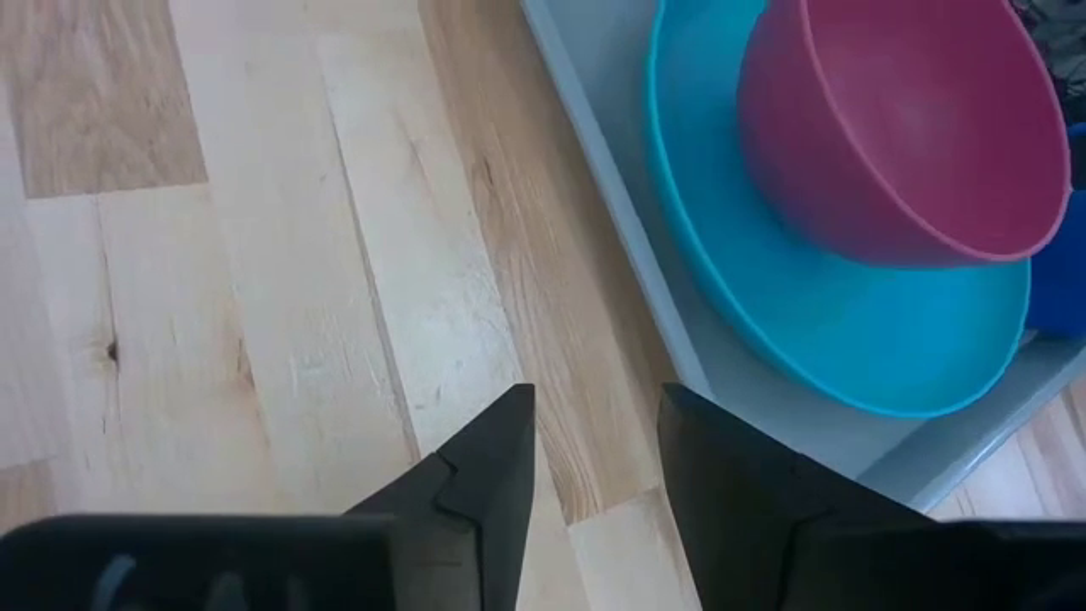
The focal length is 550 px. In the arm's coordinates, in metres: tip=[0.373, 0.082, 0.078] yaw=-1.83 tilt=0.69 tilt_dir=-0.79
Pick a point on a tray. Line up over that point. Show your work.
Tray: at (906, 457)
Where the gripper would land: (467, 418)
Error right in the image ≈ 0.214 m
Error up in the image ≈ -0.016 m
Image right, in the arm's axes = (cos(yaw), sin(yaw)) = (cos(-1.83), sin(-1.83)) = (-0.256, -0.967)
Image up, in the arm's axes = (-sin(yaw), cos(yaw)) = (0.967, -0.256)
Move = error right × image right + error up × image up = 0.214 × (-0.256, -0.967) + (-0.016) × (0.967, -0.256) = (-0.070, -0.203) m
Target = tip + move = (0.373, 0.082) + (-0.070, -0.203) = (0.303, -0.121) m
Distance to move = √((-0.070)² + (-0.203)²) = 0.215 m
Lined up already (within 0.02 m)? 0.215 ≥ 0.02, so no
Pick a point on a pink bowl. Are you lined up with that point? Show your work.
Pink bowl: at (903, 126)
Where the gripper would land: (467, 418)
Error right in the image ≈ 0.212 m
Error up in the image ≈ 0.147 m
Image right, in the arm's axes = (cos(yaw), sin(yaw)) = (cos(-1.83), sin(-1.83)) = (-0.256, -0.967)
Image up, in the arm's axes = (-sin(yaw), cos(yaw)) = (0.967, -0.256)
Move = error right × image right + error up × image up = 0.212 × (-0.256, -0.967) + 0.147 × (0.967, -0.256) = (0.088, -0.243) m
Target = tip + move = (0.373, 0.082) + (0.088, -0.243) = (0.461, -0.161) m
Distance to move = √(0.088² + (-0.243)²) = 0.258 m
Lined up (within 0.02 m)? 0.258 ≥ 0.02, so no
